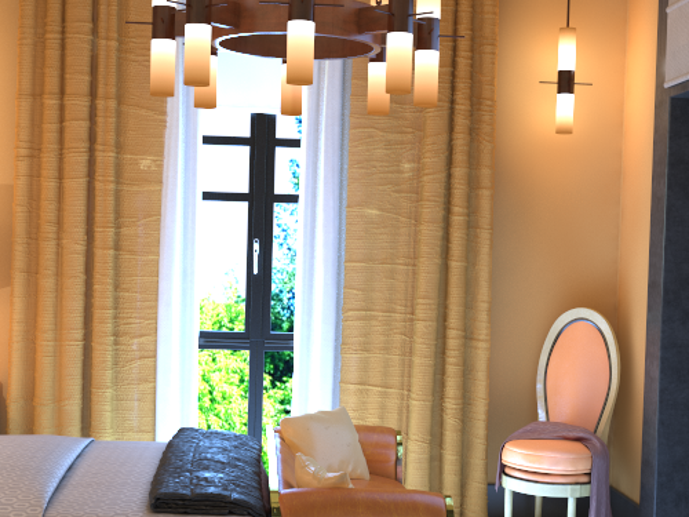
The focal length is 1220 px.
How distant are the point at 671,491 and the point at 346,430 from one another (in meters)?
1.59

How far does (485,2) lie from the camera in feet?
20.4

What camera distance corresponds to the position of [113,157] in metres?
6.08

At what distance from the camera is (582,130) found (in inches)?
254

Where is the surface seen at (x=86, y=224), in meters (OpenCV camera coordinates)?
(-1.29, -0.17, 6.09)

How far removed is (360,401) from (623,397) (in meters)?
1.37

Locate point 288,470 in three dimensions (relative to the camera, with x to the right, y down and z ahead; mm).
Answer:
(-210, 797, 4571)

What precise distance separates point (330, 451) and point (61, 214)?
190 cm

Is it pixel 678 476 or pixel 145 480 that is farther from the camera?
pixel 678 476

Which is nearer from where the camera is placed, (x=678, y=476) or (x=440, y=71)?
(x=678, y=476)

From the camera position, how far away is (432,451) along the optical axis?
20.6 feet

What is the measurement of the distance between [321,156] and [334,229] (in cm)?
38

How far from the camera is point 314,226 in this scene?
628 cm

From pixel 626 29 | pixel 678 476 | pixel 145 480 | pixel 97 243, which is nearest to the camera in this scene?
pixel 145 480

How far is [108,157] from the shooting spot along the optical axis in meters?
6.07

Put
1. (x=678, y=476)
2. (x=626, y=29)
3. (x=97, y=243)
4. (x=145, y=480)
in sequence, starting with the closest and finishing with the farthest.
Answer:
(x=145, y=480)
(x=678, y=476)
(x=97, y=243)
(x=626, y=29)

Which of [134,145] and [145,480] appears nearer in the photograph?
[145,480]

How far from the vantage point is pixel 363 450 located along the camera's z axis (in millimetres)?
5483

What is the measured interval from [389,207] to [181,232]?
1067 millimetres

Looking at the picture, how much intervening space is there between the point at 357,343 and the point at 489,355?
2.23 feet

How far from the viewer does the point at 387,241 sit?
625 centimetres

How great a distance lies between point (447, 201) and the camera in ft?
20.6

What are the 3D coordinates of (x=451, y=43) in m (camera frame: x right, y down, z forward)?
(0.54, -1.08, 6.18)
